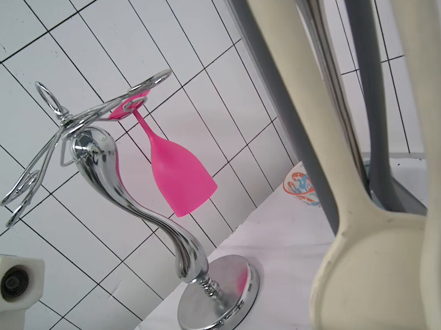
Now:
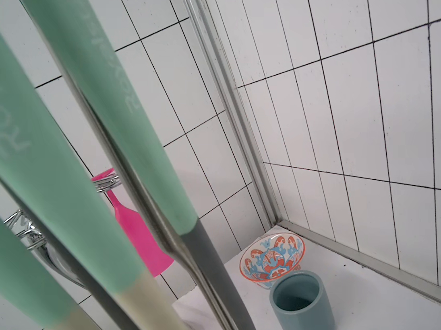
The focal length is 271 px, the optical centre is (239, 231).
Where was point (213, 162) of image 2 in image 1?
[236, 98]
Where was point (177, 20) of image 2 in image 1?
out of view
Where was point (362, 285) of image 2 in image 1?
[424, 175]
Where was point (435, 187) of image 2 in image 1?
out of view
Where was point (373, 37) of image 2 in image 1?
out of view
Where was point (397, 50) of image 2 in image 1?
out of view
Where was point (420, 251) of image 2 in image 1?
out of view
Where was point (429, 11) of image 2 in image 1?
out of view
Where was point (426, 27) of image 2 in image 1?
out of view
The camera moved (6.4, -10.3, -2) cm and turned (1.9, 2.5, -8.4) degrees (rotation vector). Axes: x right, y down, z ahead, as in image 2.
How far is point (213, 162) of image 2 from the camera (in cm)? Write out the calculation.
Same point in image 1: (236, 98)
Lens distortion: small, but non-square pixels can throw off triangulation
Depth: about 60.6 cm
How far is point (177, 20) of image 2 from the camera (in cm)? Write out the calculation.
Same point in image 1: out of view, so can't triangulate
Depth: about 50.1 cm
